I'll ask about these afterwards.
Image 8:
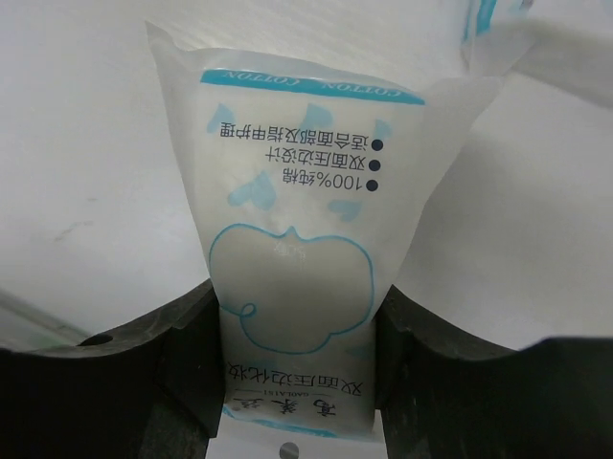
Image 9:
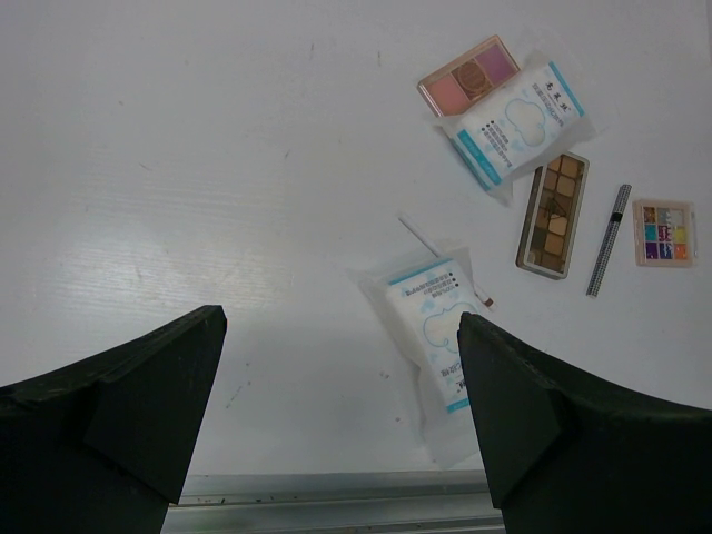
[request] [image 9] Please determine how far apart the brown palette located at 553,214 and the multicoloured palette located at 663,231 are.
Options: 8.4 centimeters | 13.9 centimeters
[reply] 13.9 centimeters
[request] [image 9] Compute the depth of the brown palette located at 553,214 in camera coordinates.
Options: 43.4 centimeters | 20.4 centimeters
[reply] 43.4 centimeters
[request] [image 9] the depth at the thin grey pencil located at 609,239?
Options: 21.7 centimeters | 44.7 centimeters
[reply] 44.7 centimeters
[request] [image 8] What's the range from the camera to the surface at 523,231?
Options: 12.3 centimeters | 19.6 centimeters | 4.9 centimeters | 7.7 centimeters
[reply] 19.6 centimeters
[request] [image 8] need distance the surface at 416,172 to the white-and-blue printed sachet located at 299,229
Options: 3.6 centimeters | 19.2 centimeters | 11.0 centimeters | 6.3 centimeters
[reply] 3.6 centimeters
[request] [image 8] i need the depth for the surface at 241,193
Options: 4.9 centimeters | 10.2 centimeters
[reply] 10.2 centimeters
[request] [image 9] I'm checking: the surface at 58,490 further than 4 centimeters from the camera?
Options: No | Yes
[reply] Yes
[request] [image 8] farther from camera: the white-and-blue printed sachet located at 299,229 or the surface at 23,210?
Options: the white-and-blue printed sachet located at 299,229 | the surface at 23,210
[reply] the surface at 23,210
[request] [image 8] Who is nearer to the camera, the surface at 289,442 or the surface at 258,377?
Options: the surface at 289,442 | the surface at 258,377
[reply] the surface at 258,377
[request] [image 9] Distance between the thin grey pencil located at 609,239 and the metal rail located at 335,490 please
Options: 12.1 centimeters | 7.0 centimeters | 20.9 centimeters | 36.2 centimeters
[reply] 36.2 centimeters
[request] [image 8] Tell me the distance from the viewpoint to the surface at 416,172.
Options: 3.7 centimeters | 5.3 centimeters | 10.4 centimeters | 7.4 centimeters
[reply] 10.4 centimeters
